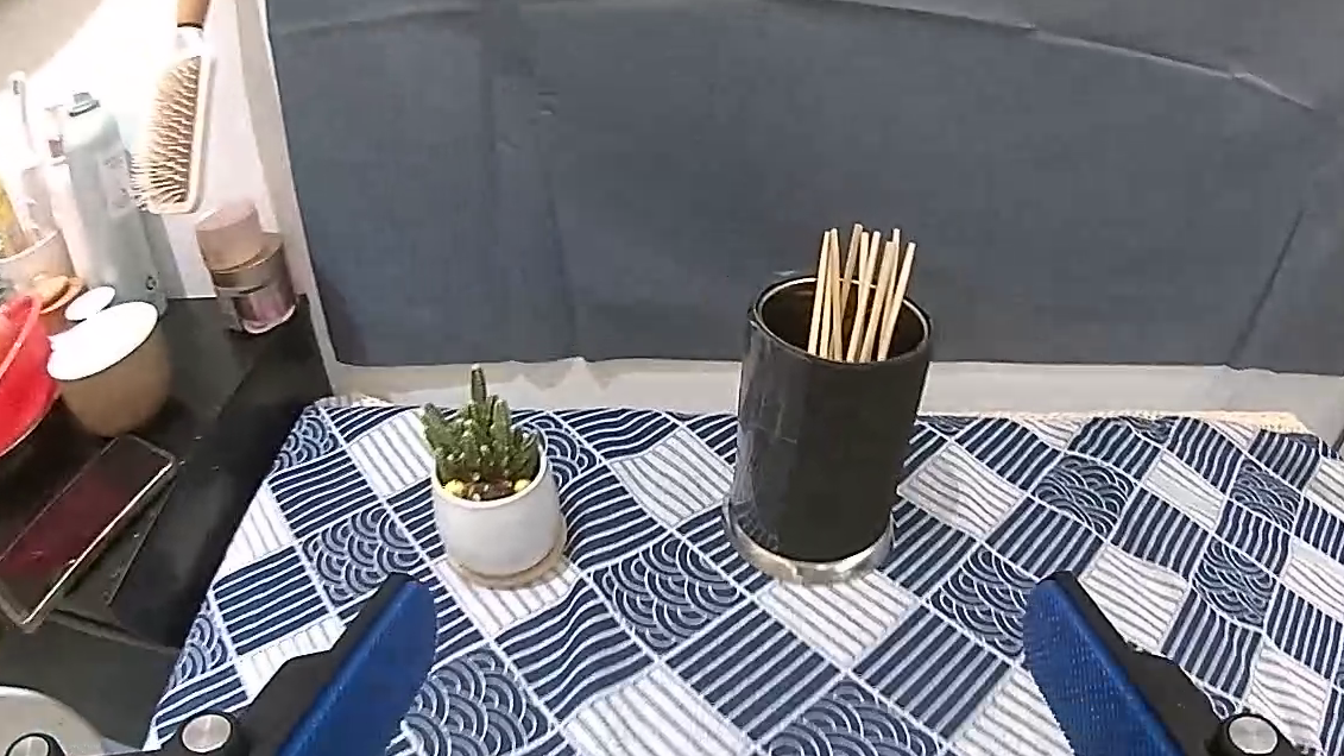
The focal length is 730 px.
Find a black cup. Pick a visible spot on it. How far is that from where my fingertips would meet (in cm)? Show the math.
Where the fingertips would meet: pixel (720, 568), depth: about 13.1 cm
Black cup: pixel (824, 429), depth: about 39.0 cm
Ahead = object depth - fingertip depth = 39.0 - 13.1 = 25.9 cm
Right of the fingertips: about 5.5 cm
Down from the fingertips: about -0.7 cm
Straight-line distance = sqrt(ahead^2 + right^2 + down^2) = sqrt(25.9^2 + 5.5^2 + (-0.7)^2) = 26.5 cm
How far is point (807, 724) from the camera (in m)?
0.365
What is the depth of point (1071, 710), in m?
0.090
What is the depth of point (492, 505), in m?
0.390
